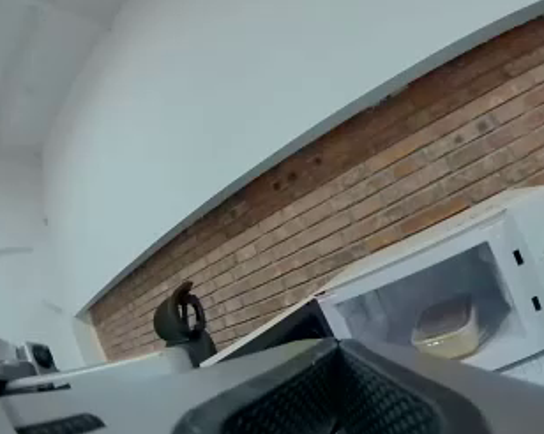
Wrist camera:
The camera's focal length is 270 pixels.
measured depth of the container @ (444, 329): 14.4 in
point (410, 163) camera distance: 29.5 in
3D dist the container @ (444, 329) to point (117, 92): 75.5 in
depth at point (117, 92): 58.9 in
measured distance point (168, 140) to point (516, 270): 50.9 in
